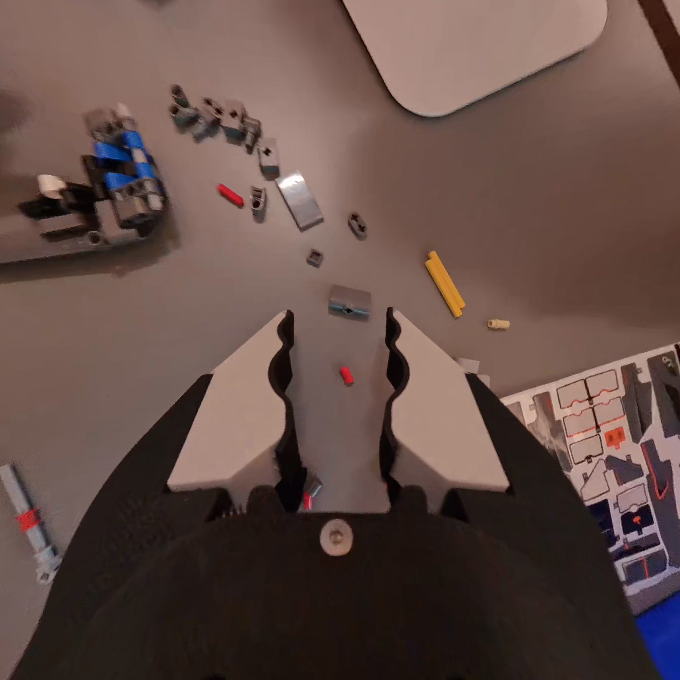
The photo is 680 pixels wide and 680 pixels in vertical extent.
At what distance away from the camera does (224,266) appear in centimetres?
16.7

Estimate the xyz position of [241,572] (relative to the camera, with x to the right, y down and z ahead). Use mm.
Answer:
(-16, 37, 45)

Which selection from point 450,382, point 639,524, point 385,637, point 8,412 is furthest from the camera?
point 639,524

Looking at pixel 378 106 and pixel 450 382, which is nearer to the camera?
pixel 450 382

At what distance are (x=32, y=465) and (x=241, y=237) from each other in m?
0.167

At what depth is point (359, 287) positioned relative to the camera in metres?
0.175

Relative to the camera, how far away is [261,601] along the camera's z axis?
4.2cm

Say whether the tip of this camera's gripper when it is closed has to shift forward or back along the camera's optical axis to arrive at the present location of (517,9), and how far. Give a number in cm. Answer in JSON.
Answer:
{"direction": "forward", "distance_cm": 3.4}

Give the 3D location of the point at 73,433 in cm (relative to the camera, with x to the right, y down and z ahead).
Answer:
(-14.5, 5.1, 15.5)

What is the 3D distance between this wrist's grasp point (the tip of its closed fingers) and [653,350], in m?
0.219

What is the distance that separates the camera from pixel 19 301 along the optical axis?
154mm

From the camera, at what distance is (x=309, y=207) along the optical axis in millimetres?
170

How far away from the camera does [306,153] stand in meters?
0.174

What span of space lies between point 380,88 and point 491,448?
0.216 metres

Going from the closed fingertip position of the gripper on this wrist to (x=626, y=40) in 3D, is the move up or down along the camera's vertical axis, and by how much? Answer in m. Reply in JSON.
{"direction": "up", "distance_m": 0.194}

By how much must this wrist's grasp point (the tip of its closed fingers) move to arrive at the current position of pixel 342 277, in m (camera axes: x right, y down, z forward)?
(0.001, -0.023, 0.022)

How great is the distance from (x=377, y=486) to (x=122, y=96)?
271 millimetres

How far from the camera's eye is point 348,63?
0.178 meters

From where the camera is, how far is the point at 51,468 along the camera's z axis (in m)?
0.154

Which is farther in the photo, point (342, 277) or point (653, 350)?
point (653, 350)

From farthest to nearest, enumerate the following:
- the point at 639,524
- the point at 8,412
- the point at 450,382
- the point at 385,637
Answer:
the point at 639,524 > the point at 8,412 > the point at 450,382 > the point at 385,637

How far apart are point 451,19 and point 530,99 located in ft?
0.234

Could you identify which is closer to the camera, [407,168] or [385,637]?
[385,637]

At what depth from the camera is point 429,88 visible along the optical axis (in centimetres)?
17.9

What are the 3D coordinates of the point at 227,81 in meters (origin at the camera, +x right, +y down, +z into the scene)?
(-0.067, -0.153, 0.169)

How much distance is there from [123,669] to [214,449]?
0.035 metres

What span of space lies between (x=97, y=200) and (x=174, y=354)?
0.286 ft
